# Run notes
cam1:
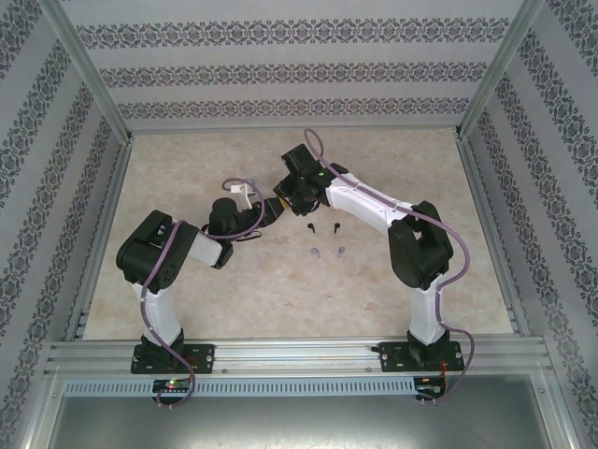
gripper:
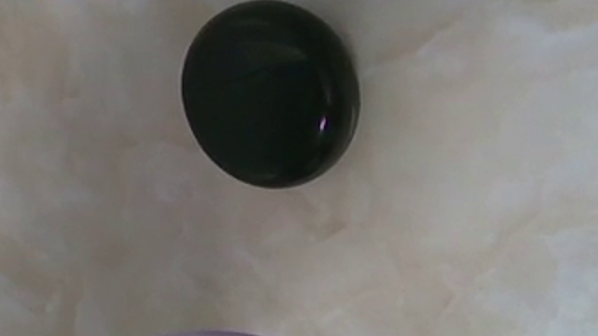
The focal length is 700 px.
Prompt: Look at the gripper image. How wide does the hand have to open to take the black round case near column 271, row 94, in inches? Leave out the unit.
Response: 1.8

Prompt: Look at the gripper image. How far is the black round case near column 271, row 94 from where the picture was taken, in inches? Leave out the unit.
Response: 6.8

